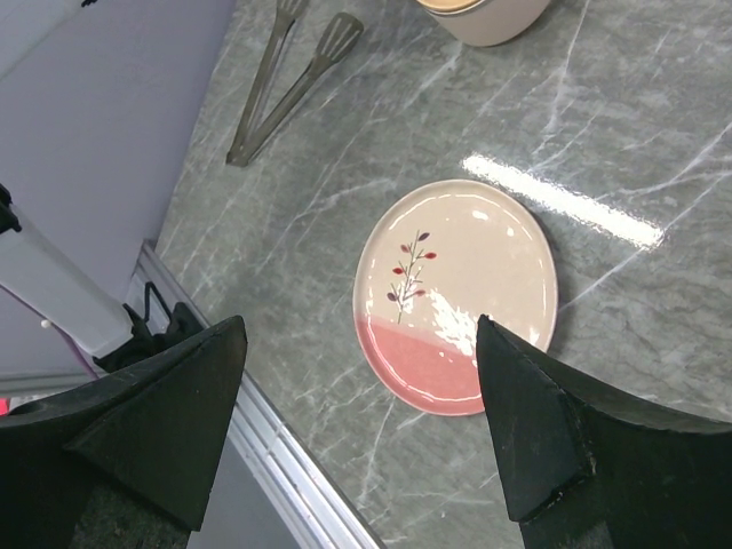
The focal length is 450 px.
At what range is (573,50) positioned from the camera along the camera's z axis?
360mm

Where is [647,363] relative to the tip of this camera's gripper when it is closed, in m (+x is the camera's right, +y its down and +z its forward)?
(0.194, 0.045, 0.158)

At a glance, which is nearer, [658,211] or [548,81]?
[658,211]

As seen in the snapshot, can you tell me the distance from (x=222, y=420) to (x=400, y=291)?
32.1 centimetres

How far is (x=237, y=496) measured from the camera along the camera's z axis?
0.594 meters

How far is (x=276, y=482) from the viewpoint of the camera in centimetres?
54.3

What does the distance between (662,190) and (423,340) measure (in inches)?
8.82

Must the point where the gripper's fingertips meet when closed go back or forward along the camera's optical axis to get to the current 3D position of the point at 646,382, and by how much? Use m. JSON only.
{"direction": "forward", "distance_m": 0.157}

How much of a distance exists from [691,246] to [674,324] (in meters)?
0.053

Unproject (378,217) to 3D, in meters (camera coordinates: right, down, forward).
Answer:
(0.004, -0.057, 0.479)

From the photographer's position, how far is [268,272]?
595mm

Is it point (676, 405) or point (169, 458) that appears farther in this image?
point (676, 405)

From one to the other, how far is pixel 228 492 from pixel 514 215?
0.524 meters

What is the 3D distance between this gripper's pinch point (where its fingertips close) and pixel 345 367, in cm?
35.0

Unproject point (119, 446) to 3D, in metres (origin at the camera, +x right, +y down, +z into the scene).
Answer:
(-0.044, 0.030, 0.077)

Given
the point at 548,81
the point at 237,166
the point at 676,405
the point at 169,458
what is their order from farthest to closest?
1. the point at 237,166
2. the point at 548,81
3. the point at 676,405
4. the point at 169,458

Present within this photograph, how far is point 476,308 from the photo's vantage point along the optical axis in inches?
15.21

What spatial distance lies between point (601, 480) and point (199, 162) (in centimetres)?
78.1

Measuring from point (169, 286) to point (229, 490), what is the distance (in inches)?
13.83

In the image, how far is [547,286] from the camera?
0.346 m

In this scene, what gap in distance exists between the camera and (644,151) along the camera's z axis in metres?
0.321

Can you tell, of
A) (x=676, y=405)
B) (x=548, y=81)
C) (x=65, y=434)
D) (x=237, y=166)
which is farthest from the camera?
(x=237, y=166)

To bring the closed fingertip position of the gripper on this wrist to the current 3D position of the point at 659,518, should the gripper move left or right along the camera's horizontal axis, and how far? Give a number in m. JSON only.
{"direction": "right", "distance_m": 0.042}

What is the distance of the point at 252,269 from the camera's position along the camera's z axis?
2.032 feet

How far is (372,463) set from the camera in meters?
0.453

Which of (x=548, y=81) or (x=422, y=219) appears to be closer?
(x=548, y=81)

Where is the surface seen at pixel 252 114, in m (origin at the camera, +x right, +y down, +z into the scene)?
(-0.173, -0.222, 0.633)
